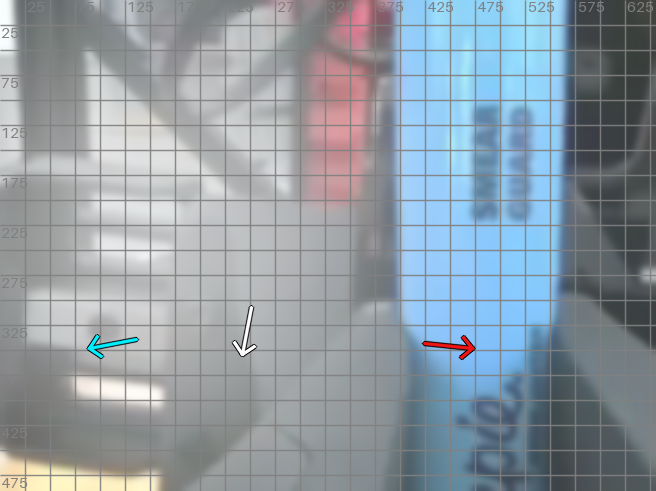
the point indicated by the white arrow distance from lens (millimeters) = 151
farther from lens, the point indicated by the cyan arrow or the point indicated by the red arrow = point indicated by the cyan arrow
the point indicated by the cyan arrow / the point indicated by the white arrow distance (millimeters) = 46
